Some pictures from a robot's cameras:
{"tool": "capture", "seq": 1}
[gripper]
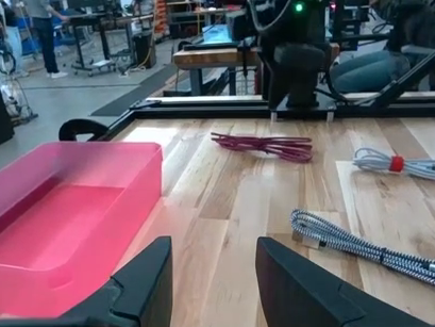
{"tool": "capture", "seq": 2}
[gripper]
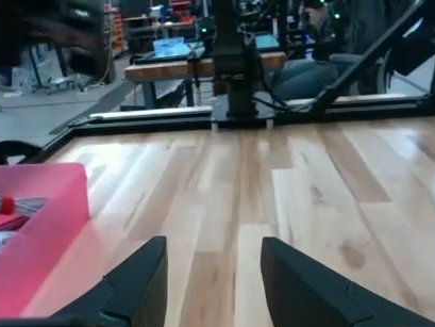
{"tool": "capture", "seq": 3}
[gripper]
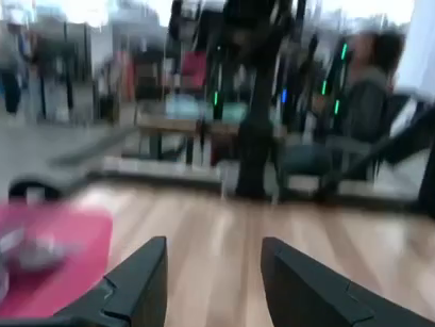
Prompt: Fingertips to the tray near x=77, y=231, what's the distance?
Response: 40.0 centimeters

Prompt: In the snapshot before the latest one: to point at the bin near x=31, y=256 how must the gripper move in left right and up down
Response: 15.7 centimeters to the left, then 10.3 centimeters down

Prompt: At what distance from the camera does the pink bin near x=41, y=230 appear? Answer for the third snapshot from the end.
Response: 41.0 centimeters

